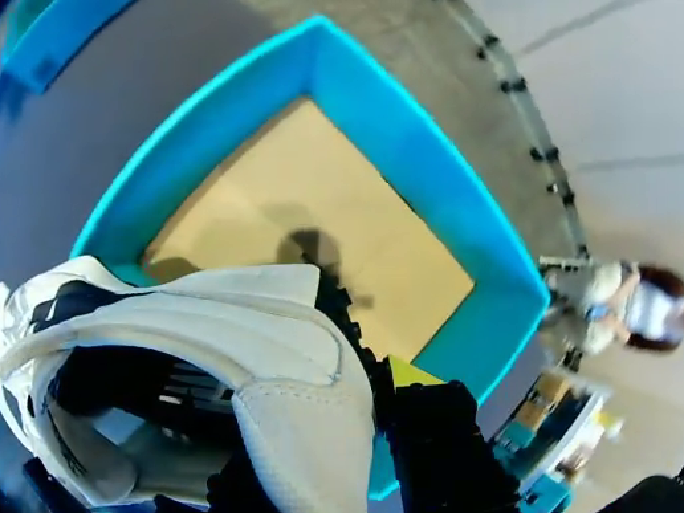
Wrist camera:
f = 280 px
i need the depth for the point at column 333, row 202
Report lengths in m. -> ~0.321 metres
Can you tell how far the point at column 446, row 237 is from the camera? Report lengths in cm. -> ~33.4 centimetres
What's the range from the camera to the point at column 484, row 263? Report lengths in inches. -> ~12.0 inches
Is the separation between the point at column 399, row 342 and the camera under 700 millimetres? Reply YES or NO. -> YES
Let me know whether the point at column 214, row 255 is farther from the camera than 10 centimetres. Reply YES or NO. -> YES
